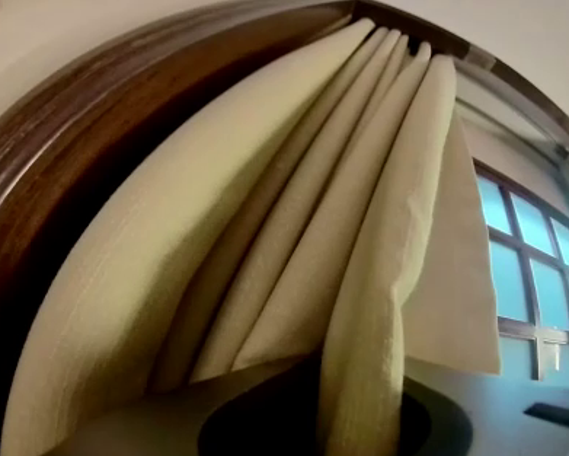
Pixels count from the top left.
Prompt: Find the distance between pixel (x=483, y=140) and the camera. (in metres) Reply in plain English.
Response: I'd say 0.653 m.

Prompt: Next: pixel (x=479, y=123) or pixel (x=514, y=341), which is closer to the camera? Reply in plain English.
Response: Pixel (x=514, y=341) is closer.

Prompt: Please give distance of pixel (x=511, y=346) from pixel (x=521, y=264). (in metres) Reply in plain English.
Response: That's roughly 0.251 m.

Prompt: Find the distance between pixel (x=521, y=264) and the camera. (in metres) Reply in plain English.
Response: 0.383 m or so.

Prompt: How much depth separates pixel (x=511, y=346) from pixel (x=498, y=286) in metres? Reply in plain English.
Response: by 0.074 m

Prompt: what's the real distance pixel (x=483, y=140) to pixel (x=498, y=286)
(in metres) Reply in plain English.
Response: They're about 0.682 m apart.

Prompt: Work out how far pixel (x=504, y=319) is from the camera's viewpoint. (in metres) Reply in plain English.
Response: Roughly 0.312 m from the viewpoint.

